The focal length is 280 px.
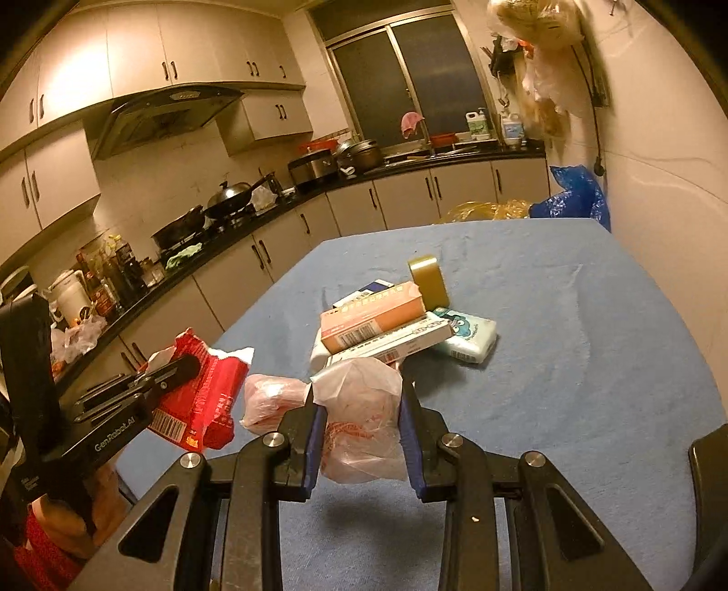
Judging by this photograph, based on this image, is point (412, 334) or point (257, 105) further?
point (257, 105)

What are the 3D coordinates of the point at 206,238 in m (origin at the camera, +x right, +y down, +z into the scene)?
(-0.752, -0.372, 1.197)

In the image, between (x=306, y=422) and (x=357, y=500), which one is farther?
(x=357, y=500)

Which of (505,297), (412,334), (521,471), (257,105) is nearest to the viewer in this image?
(521,471)

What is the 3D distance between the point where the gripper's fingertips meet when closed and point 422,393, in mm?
130

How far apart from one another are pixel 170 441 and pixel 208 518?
14.5 cm

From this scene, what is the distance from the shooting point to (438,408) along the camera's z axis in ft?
0.727

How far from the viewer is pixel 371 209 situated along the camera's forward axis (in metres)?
1.736

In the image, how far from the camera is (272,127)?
1.597 m

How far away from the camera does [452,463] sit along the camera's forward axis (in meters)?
0.070

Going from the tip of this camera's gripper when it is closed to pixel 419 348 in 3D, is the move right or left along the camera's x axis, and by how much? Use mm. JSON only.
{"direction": "right", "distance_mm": 49}

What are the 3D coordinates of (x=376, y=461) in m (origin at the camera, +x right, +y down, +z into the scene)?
(0.008, 0.064, 0.108)

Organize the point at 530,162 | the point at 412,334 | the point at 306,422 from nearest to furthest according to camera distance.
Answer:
the point at 306,422
the point at 412,334
the point at 530,162

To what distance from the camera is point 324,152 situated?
165.5 cm

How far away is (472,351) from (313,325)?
0.747 ft

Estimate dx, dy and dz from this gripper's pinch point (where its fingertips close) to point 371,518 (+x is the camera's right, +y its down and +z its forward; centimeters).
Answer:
(0.7, 10.6, 2.7)

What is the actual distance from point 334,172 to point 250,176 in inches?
25.75

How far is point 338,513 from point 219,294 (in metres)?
1.115

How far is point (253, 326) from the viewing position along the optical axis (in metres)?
0.444

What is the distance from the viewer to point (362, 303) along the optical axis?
28.4cm

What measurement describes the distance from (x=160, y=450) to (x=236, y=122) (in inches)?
77.38

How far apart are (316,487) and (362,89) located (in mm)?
2495

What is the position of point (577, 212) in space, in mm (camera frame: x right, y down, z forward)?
(631, -290, 579)

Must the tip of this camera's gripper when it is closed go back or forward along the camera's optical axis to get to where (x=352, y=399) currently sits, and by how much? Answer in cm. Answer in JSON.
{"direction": "back", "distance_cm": 2.1}

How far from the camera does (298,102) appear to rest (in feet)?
5.923

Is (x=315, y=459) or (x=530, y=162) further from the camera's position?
(x=530, y=162)

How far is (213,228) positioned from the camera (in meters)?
1.252
